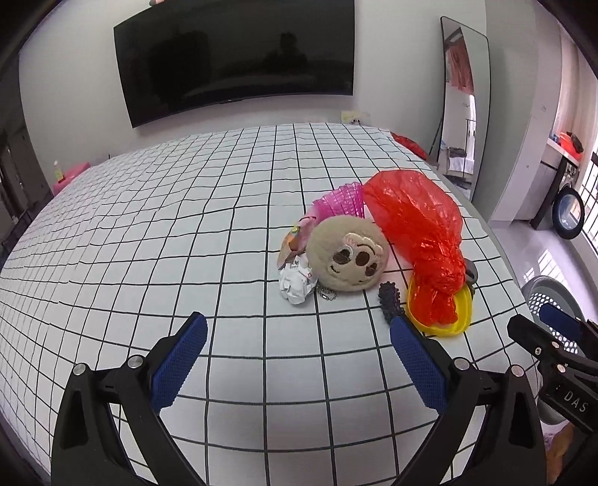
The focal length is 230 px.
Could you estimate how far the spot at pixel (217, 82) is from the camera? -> approx. 972 millimetres
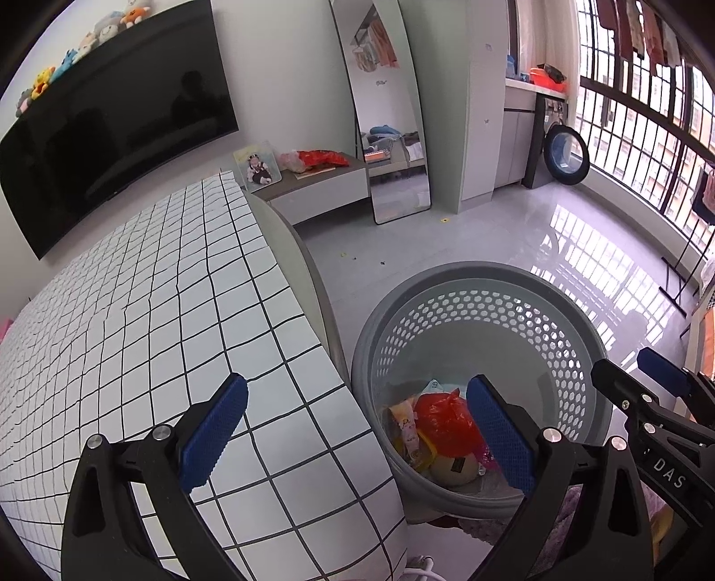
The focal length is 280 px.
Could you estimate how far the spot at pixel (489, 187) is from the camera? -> approx. 1605 millimetres
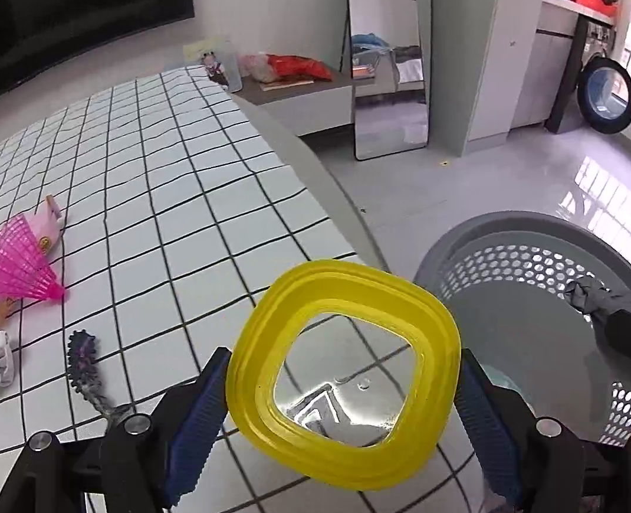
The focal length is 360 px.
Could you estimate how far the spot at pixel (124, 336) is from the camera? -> approx. 212 millimetres
